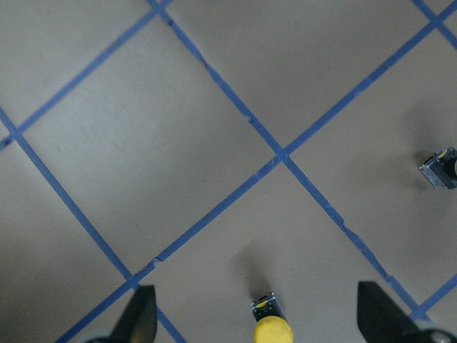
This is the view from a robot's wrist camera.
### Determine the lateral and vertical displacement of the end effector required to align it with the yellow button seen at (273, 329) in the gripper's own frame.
The gripper should go 3.1 centimeters to the right and 11.5 centimeters down.

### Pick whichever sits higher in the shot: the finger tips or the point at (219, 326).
The finger tips are higher in the shot.

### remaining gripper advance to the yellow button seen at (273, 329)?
Close to 15.4 centimeters.

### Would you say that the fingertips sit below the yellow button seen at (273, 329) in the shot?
No.

